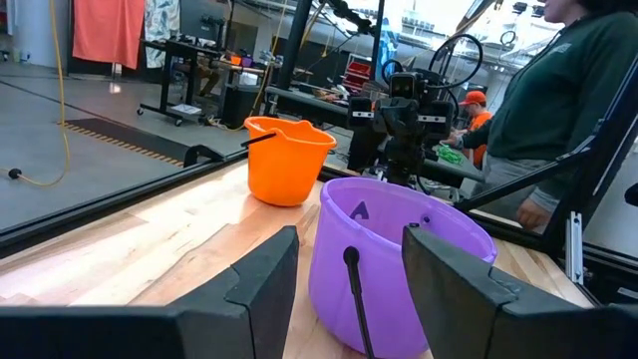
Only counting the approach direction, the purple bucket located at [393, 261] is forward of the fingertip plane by 11.8 centimetres.
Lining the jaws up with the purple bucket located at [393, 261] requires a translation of 4.5 centimetres right and 8.7 centimetres down.
